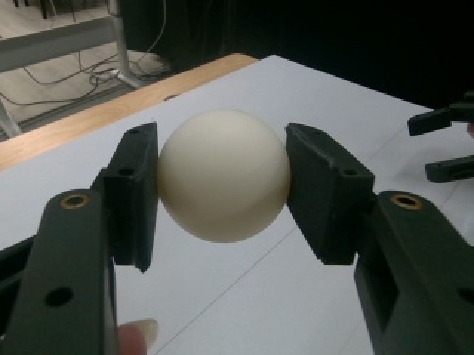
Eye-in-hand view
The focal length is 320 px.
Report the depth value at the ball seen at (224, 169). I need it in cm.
around 9.9 cm
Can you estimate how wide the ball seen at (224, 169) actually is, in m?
around 0.043 m
